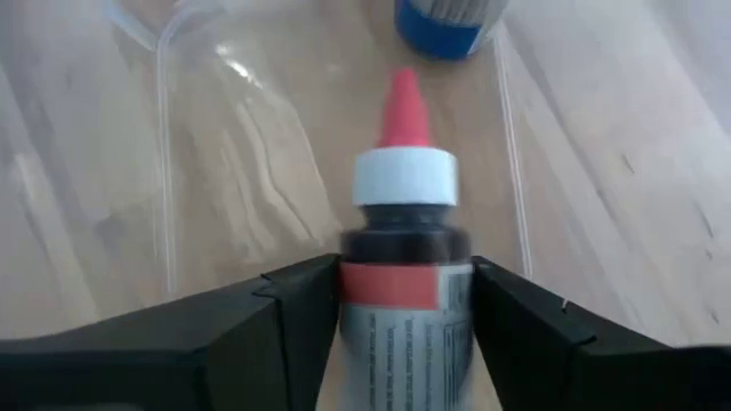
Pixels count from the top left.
Q1. How far is the fingertip position from the blue-capped bottle @ (446,24)?
A1. 3 in

Q2. Compute the x-y correction (end-effector frame, no approach) needed to point the gripper at the red nozzle.
A: left by 0 in, up by 2 in
B: left by 0 in, down by 2 in
A2. A: left by 0 in, up by 2 in

Q3. Fingertips to the food coloring bottle @ (406,244): how far?
A: 1 in
B: 2 in
A3. A: 1 in

Q4. Up or down, in the image from the gripper's camera, to point the fingers at the white collar?
A: up
B: down
A4. A: up

